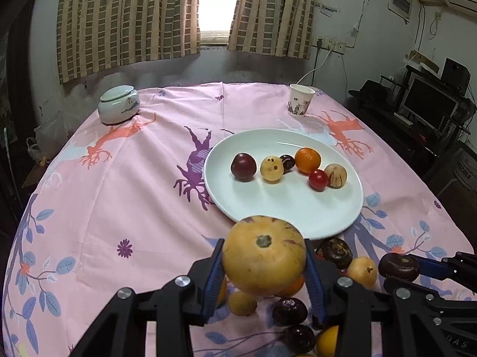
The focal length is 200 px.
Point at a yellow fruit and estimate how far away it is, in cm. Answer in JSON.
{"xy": [263, 250], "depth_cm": 9.5}
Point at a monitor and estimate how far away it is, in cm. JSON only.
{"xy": [424, 100], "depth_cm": 101.2}
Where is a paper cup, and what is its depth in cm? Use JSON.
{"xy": [300, 95], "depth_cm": 48.5}
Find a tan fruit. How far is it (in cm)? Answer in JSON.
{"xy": [362, 270], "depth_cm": 20.5}
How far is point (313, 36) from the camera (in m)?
0.956
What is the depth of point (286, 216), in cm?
28.2
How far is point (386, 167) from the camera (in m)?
0.403
